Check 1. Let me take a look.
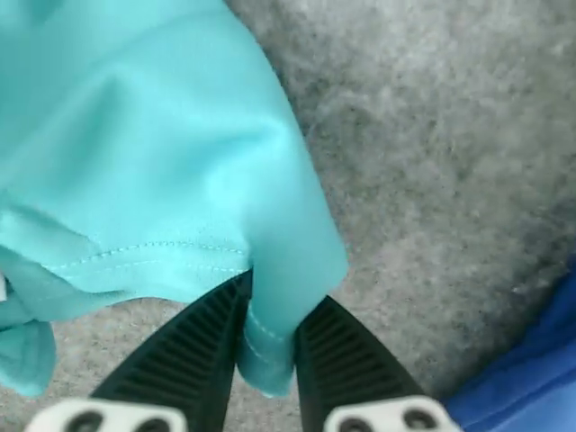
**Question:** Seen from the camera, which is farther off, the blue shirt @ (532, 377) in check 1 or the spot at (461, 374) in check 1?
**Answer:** The spot at (461, 374) in check 1.

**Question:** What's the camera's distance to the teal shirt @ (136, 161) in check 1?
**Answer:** 121 millimetres.

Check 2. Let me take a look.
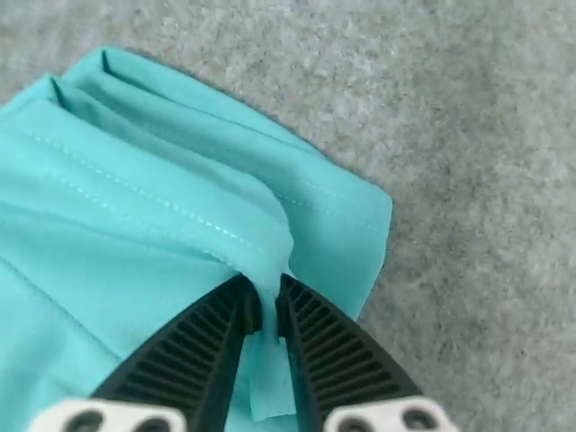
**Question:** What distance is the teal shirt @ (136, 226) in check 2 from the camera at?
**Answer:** 124 millimetres.

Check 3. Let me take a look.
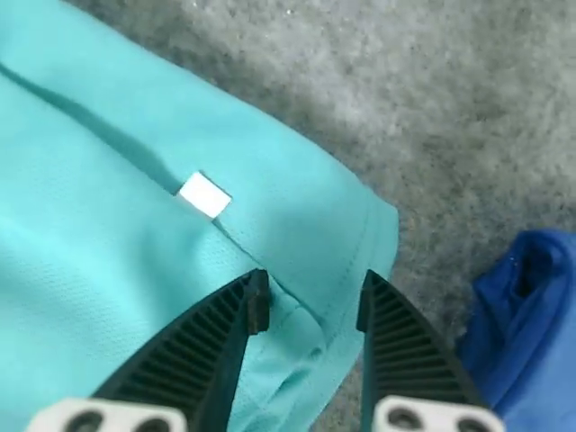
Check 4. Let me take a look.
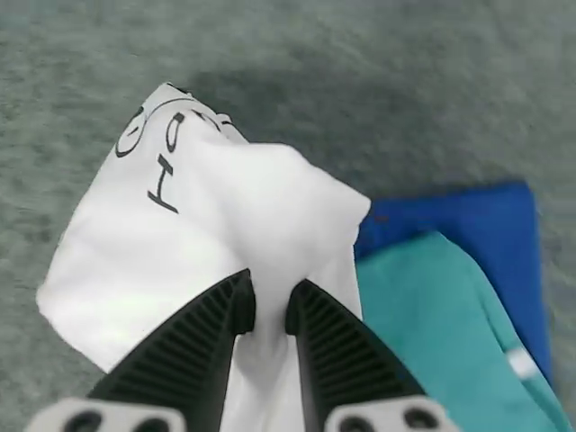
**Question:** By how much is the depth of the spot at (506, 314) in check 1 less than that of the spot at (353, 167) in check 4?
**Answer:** 80 millimetres.

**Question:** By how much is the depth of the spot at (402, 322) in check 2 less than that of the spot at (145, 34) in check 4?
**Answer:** 83 millimetres.

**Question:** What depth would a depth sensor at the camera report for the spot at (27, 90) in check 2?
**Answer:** 121 millimetres.

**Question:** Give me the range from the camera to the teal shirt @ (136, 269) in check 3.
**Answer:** 120 millimetres.

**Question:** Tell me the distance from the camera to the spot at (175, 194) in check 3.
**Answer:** 123 millimetres.

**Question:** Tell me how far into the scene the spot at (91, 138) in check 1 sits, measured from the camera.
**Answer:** 118 millimetres.

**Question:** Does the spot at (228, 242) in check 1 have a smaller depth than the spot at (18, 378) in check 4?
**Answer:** Yep.

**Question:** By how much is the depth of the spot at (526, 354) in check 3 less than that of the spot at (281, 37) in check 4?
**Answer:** 121 millimetres.

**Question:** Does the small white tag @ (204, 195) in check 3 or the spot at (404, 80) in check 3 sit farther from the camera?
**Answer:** The spot at (404, 80) in check 3.

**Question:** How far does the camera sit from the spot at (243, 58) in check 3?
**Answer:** 140 millimetres.

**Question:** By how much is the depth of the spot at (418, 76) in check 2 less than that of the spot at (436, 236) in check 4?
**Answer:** 66 millimetres.

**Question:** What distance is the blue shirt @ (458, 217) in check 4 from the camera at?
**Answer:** 238 millimetres.

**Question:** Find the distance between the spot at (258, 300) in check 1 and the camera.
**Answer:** 117 millimetres.

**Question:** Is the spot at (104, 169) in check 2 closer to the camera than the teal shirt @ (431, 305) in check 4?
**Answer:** Yep.

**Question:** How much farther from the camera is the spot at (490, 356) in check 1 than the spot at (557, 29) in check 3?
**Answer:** 31 millimetres.

